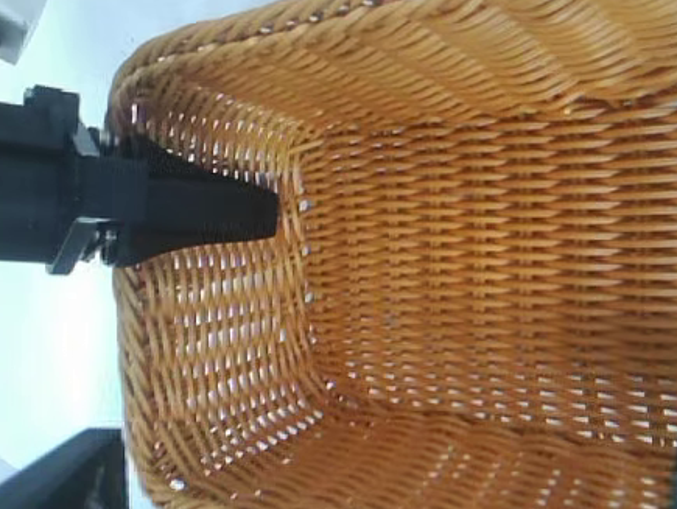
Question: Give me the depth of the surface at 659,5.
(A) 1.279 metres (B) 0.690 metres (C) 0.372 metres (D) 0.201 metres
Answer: D

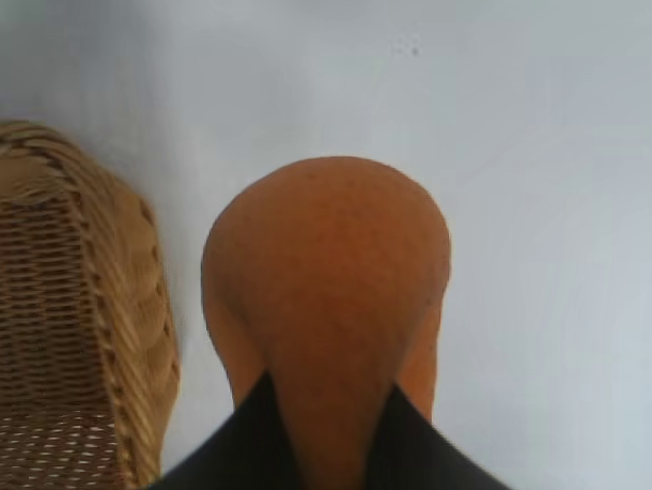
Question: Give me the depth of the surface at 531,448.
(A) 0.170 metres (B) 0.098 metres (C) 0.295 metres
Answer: C

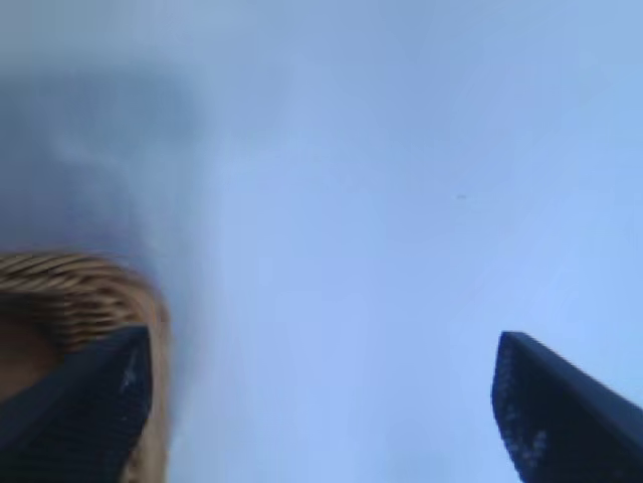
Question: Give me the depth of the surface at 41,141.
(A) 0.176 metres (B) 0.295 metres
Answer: B

